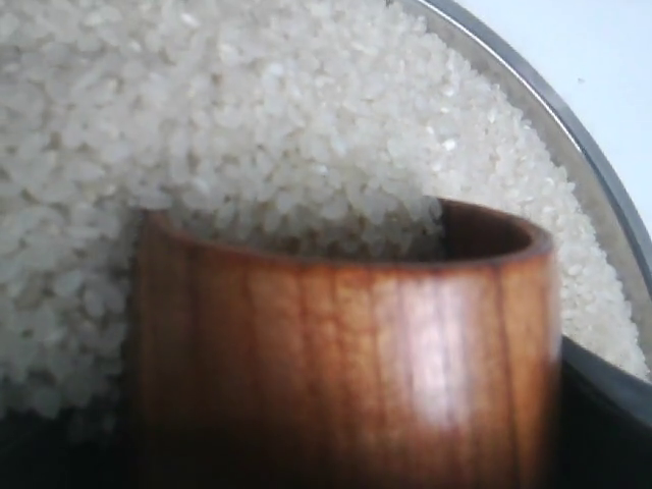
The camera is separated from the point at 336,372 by 6.3 centimetres.
